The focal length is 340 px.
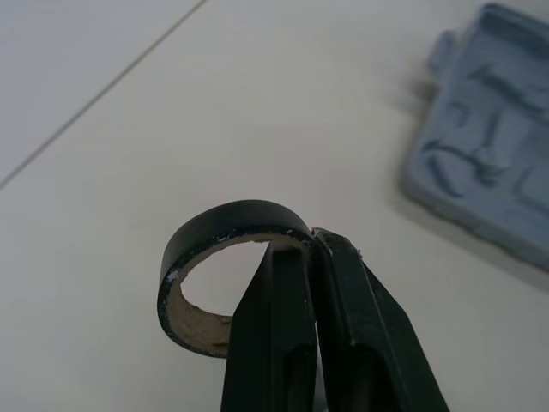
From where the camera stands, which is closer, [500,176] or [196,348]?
[196,348]

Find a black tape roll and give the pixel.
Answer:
(214, 275)

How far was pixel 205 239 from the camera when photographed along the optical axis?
0.07 metres

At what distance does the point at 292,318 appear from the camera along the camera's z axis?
62mm

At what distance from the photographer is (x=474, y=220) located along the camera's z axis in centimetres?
17.7

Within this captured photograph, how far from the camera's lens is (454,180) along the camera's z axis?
0.18m

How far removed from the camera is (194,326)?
83 mm

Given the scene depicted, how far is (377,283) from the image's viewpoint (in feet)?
0.23

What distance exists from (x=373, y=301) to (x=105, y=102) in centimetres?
20.9

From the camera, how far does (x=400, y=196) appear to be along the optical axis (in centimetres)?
18.6

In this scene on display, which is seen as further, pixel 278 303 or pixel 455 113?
pixel 455 113

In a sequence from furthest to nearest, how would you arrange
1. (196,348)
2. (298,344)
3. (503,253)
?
(503,253)
(196,348)
(298,344)

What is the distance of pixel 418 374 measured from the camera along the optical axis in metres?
0.06

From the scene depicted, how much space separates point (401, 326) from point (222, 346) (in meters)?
0.04

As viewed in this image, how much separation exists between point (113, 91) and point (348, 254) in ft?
0.66

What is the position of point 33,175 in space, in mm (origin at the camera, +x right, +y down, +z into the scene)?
(-137, -18, 186)

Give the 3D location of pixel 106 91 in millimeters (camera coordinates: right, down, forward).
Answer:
(-110, -74, 214)
